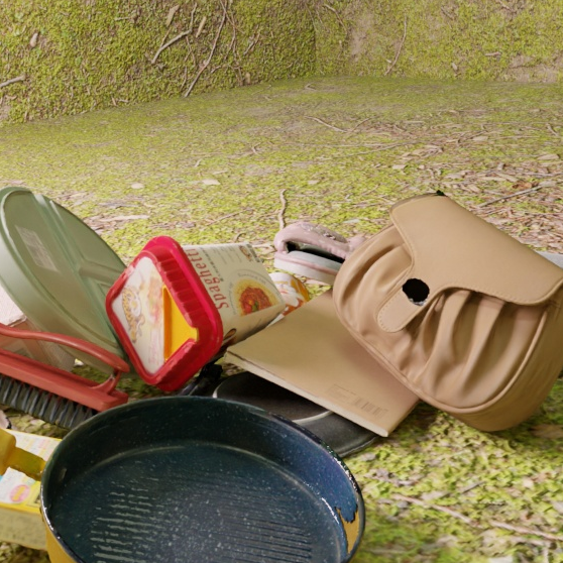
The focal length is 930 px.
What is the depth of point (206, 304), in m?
0.77
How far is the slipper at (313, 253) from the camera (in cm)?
102.4
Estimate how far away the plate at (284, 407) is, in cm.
77.5
